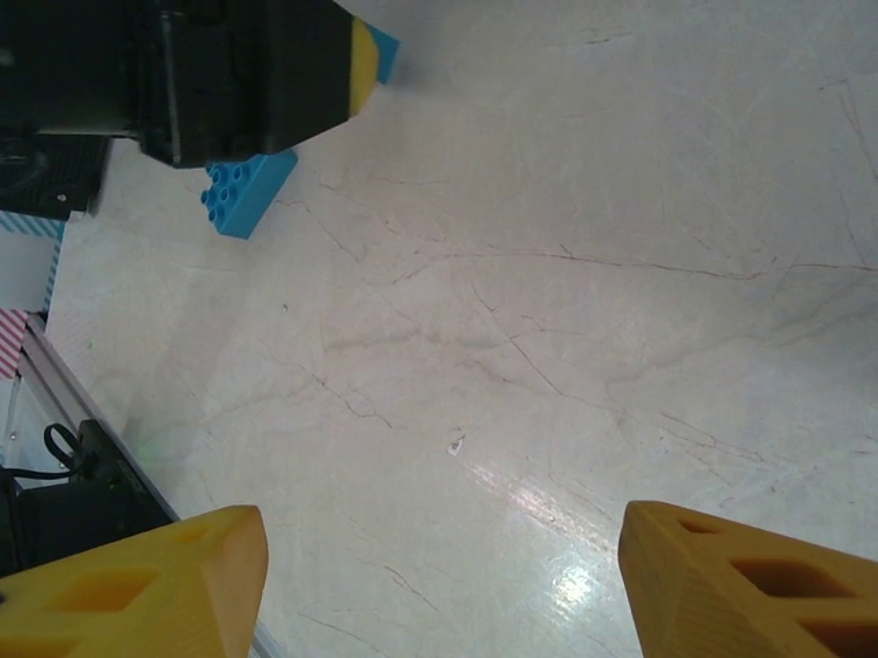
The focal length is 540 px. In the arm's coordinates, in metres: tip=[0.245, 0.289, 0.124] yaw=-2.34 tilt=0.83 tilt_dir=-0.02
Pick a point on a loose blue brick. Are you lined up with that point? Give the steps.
Loose blue brick: pixel (247, 192)
Where the gripper would land if lowered vertically: (641, 461)
Offset right in the image ≈ -0.205 m
Offset up in the image ≈ 0.138 m
Image right, in the arm's axes = (cos(yaw), sin(yaw)) = (cos(-2.34), sin(-2.34)) = (-0.696, -0.718)
Image up, in the arm's axes = (-sin(yaw), cos(yaw)) = (0.718, -0.696)
Move = offset right * image right + offset up * image up = -0.205 * (-0.696, -0.718) + 0.138 * (0.718, -0.696) = (0.242, 0.051) m
New position = tip + move = (0.245, 0.289) + (0.242, 0.051) = (0.487, 0.340) m
Length of the move = sqrt(0.242^2 + 0.051^2) = 0.247 m
Lined up (within 0.02 m)? 0.247 >= 0.02, so no
